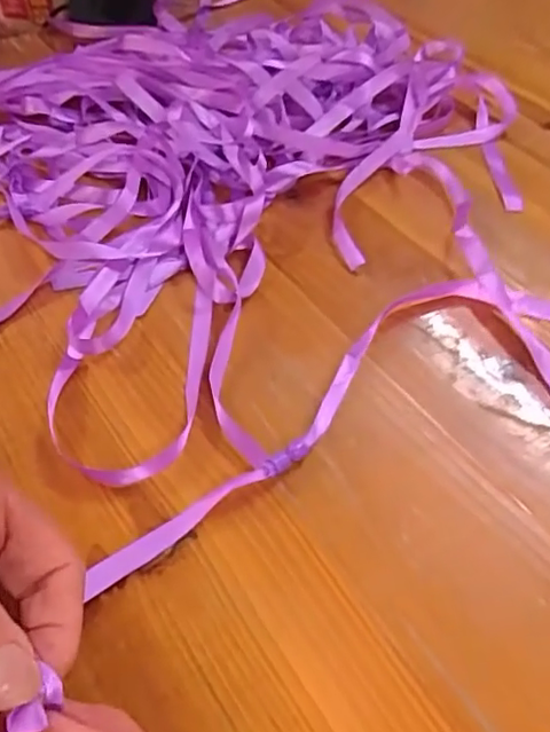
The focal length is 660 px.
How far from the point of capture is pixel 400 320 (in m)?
0.348

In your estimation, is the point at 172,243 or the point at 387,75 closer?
the point at 172,243

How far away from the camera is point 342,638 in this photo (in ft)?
0.801

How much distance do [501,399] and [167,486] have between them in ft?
0.523

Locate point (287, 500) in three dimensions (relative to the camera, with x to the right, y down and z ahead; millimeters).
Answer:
(4, 56, 278)

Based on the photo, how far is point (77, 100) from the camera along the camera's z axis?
439 millimetres

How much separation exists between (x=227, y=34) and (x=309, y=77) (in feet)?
0.297

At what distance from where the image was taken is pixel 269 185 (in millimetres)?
405

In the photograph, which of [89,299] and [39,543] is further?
[89,299]

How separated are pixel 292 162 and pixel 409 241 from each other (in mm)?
86

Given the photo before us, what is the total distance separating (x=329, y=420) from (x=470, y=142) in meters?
0.263

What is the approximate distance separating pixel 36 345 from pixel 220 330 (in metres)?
0.093

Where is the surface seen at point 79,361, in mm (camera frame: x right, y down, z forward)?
(-96, -2, 313)

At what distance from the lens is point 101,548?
0.256 meters

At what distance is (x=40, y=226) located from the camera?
370 millimetres

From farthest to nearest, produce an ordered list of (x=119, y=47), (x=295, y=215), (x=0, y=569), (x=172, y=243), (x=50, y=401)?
(x=119, y=47) > (x=295, y=215) > (x=172, y=243) > (x=50, y=401) > (x=0, y=569)

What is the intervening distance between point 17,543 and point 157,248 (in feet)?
0.685

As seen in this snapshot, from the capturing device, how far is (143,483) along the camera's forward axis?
276mm

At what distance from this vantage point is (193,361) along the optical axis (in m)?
0.316

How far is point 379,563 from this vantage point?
0.263 metres

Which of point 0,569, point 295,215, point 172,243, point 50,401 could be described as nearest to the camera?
point 0,569

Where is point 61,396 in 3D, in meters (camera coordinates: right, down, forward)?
(-0.100, 0.014, 0.297)
